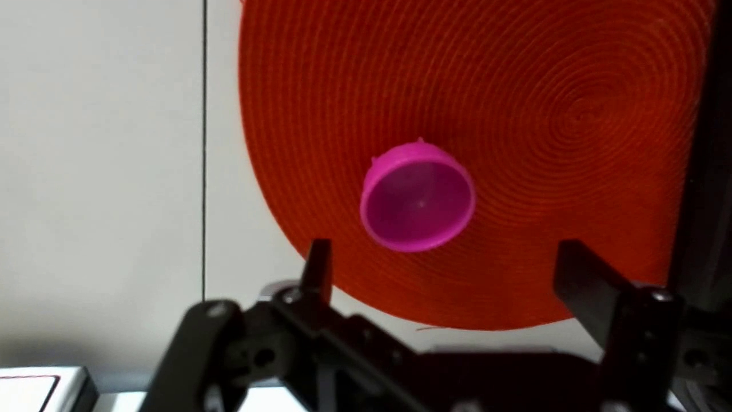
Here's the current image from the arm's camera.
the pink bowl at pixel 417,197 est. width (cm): 5.9
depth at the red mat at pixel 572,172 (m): 0.253
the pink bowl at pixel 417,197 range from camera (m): 0.235
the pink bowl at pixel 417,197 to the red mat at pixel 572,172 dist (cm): 9.8
